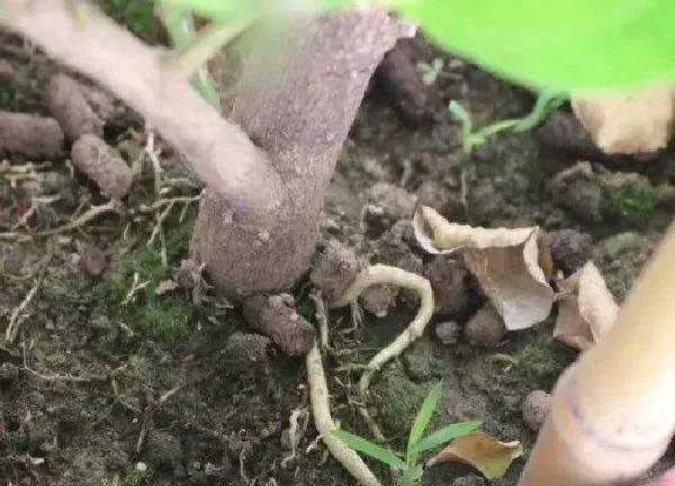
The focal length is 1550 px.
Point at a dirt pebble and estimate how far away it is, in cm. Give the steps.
Location: (279, 323)
Edge pixels: (246, 298), (311, 347)
Apparent span = √((311 - 246)² + (347 - 298)²) = 81 px
Physical span ≈ 1.9 cm
Depth = focal length · physical span / apparent span = 1550 · 1.9 / 81 = 36.4 cm
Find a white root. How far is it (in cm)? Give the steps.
Location: (412, 327)
Edge pixels: (363, 395), (395, 267)
Apparent span = √((395 - 363)² + (395 - 267)²) = 132 px
Physical span ≈ 3.3 cm
Depth = focal length · physical span / apparent span = 1550 · 3.3 / 132 = 38.8 cm
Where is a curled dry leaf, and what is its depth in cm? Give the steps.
Location: (495, 263)
Edge pixels: (419, 208), (551, 305)
Apparent span = √((551 - 419)² + (305 - 208)²) = 164 px
Physical span ≈ 4.1 cm
Depth = focal length · physical span / apparent span = 1550 · 4.1 / 164 = 38.7 cm
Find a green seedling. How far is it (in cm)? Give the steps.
Location: (510, 124)
Edge pixels: (461, 132), (566, 100)
Apparent span = √((566 - 461)² + (132 - 100)²) = 110 px
Physical span ≈ 3.0 cm
Depth = focal length · physical span / apparent span = 1550 · 3.0 / 110 = 42.3 cm
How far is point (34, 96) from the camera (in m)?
0.434
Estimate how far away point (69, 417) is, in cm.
36.5
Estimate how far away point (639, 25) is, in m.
0.243
